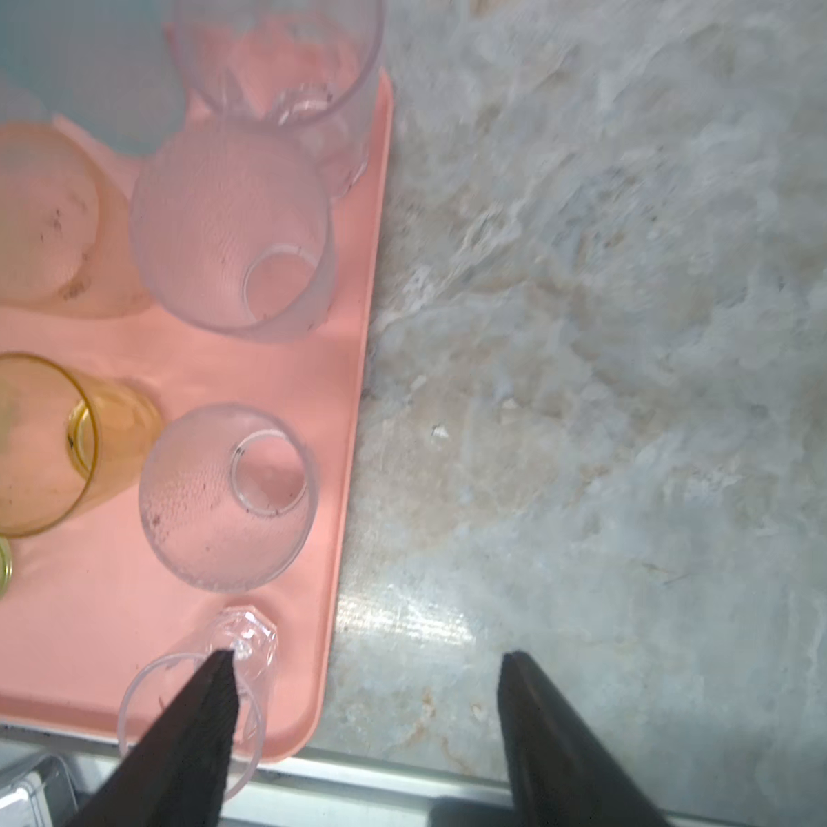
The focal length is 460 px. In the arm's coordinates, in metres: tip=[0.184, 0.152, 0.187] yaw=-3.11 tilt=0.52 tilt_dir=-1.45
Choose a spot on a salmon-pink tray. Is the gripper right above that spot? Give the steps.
Salmon-pink tray: pixel (43, 664)
Spot straight below the gripper: (380, 519)
Error right in the image ~ -0.200 m
Error up in the image ~ -0.081 m
Image right, in the arm's axes = (cos(yaw), sin(yaw)) = (cos(-3.11), sin(-3.11)) = (-1.000, -0.032)
Image up, in the arm's axes = (-sin(yaw), cos(yaw)) = (0.032, -1.000)
Move = error right * image right + error up * image up = -0.200 * (-1.000, -0.032) + (-0.081) * (0.032, -1.000) = (0.197, 0.087) m
New position = tip + move = (0.184, 0.152) + (0.197, 0.087) = (0.381, 0.239) m
Distance to move = sqrt(0.197**2 + 0.087**2) = 0.215 m
Lined up (within 0.02 m)? 0.215 >= 0.02, so no
